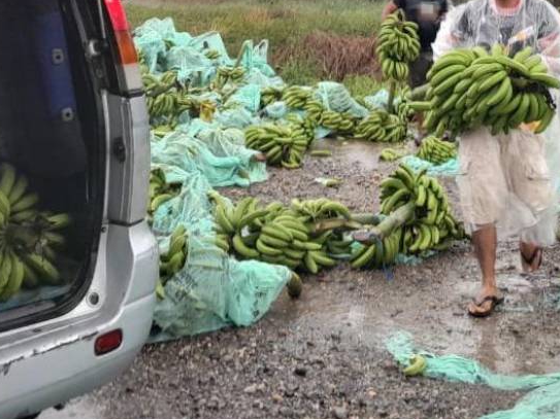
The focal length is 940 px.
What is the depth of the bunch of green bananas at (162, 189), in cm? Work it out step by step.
Endpoints: (148, 213), (178, 183)
Physical span ≈ 29.8 cm
Span in pixels = √((178 - 148)² + (213 - 183)²) = 42 px
Depth = focal length · physical span / span in pixels = 940 · 29.8 / 42 = 667.0 cm
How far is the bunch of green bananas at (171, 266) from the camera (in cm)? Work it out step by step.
Endpoints: (183, 226), (160, 298)
Physical span ≈ 35.8 cm
Span in pixels = √((183 - 160)² + (298 - 226)²) = 76 px
Depth = focal length · physical span / span in pixels = 940 · 35.8 / 76 = 442.8 cm
